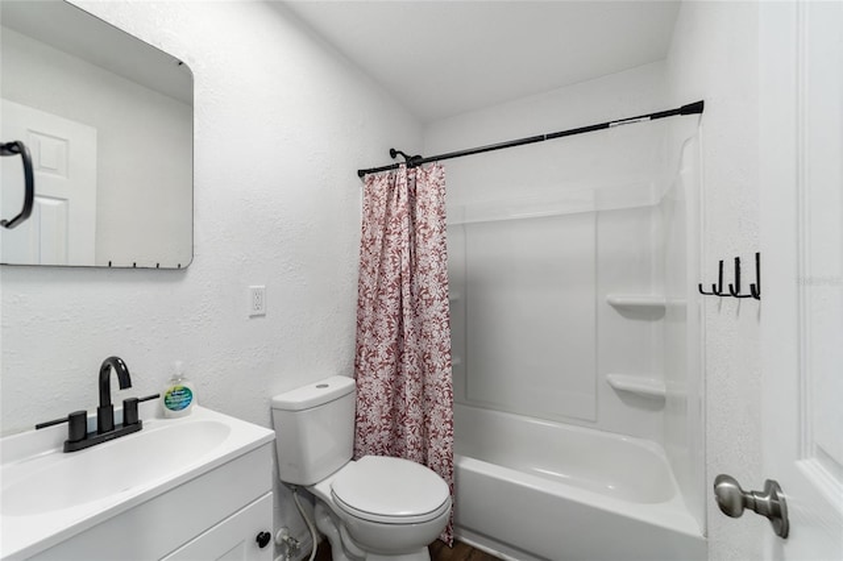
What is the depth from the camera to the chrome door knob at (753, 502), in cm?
45.5
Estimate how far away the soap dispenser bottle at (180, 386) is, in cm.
108.5
